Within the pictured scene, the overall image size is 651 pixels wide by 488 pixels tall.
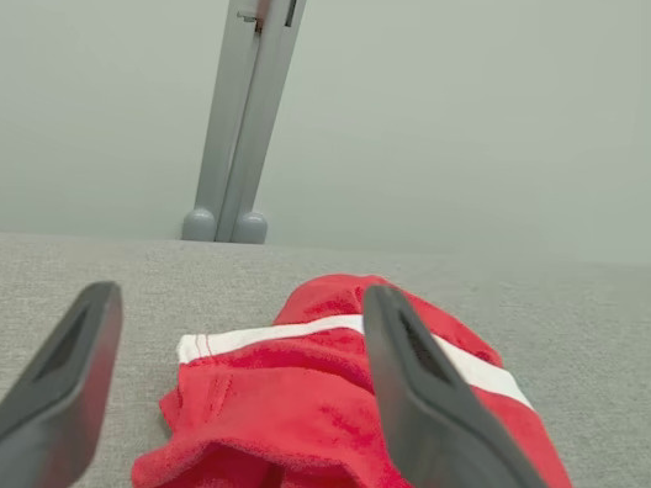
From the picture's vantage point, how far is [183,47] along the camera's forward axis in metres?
0.615

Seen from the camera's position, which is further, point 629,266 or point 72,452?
point 629,266

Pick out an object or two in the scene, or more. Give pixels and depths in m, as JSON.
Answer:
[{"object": "garment", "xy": [298, 463], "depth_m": 0.179}]

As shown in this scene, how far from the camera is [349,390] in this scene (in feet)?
0.690

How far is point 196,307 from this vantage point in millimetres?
344

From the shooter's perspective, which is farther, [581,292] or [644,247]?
[644,247]

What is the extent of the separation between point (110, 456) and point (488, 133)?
0.668 m

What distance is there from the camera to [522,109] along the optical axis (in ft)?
2.606

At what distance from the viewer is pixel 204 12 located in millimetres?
604

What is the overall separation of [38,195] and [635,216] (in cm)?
83.6

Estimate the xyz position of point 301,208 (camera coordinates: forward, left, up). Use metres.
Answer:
(0.769, 0.032, 0.045)

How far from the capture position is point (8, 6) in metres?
0.535

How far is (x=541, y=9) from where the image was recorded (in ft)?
2.392

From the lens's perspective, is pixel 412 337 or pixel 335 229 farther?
pixel 335 229

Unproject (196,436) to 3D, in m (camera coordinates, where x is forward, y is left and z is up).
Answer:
(0.185, 0.041, -0.062)

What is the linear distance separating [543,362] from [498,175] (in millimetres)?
481

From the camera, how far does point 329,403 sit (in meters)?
0.200

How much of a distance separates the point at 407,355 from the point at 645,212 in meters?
0.985
